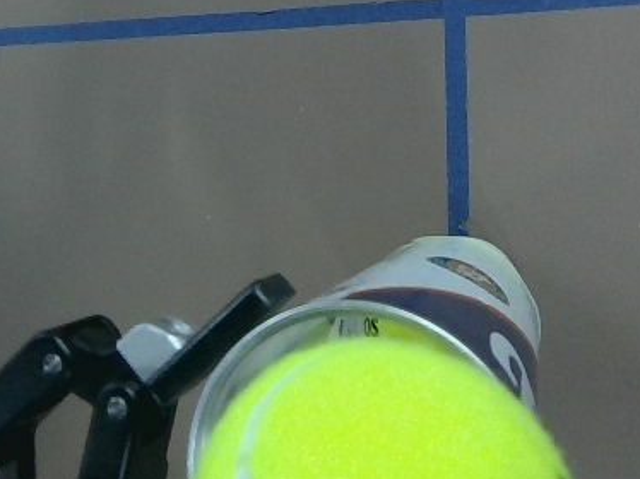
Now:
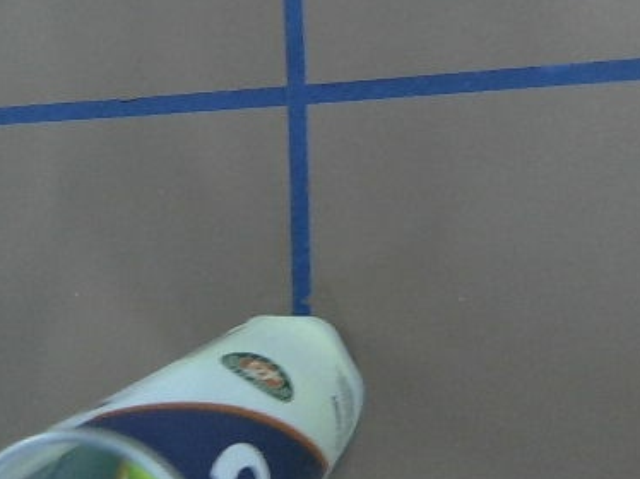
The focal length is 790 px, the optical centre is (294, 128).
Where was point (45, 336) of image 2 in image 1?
[172, 261]
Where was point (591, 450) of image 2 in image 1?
out of view
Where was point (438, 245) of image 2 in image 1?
[613, 167]
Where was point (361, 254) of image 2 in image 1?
[525, 176]
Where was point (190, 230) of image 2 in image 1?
[334, 150]
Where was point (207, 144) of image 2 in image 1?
[354, 59]
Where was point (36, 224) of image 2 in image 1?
[163, 144]
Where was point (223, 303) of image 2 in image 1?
[369, 228]
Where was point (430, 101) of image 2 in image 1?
[606, 13]
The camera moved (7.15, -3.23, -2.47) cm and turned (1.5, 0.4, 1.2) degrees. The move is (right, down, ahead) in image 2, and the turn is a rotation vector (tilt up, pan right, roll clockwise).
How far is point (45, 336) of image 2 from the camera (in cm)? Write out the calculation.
Same point in image 1: (172, 261)
Lens distortion: small
With the camera's turn undone = (172, 261) rotated by (-1.5, -0.4, -1.2) degrees = (169, 285)
Disparity in x = 169 - 45 = 124 px
Pixels from centre = 169 - 294 = -125 px
Depth = (focal length * move right - pixels from centre * move ahead) / disparity = (790 * 7.15 - (-125) * (-2.47)) / 124 = (5648.5 - 308.75) / 124 = 5339.75 / 124 = 43.1 cm
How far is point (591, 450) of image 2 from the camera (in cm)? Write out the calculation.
Same point in image 1: out of view, so can't triangulate
Estimated depth: about 35.6 cm
